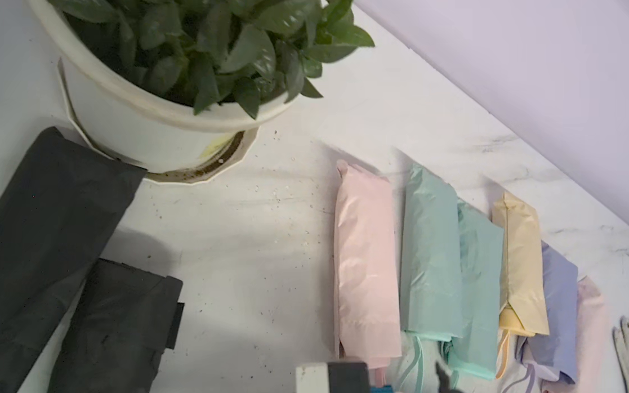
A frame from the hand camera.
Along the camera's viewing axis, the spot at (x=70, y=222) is 0.238m out.
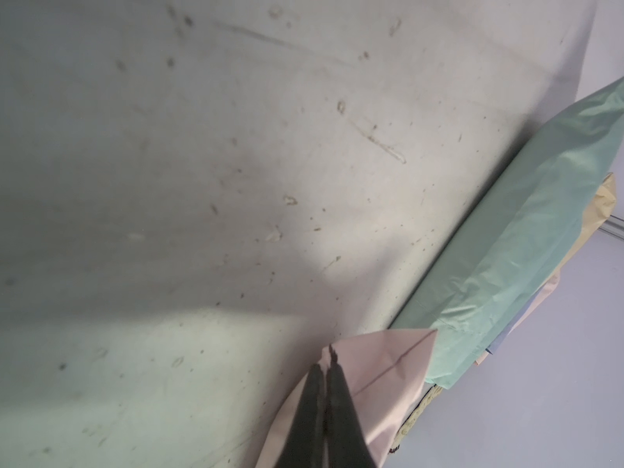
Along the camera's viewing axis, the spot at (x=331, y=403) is 0.074m out.
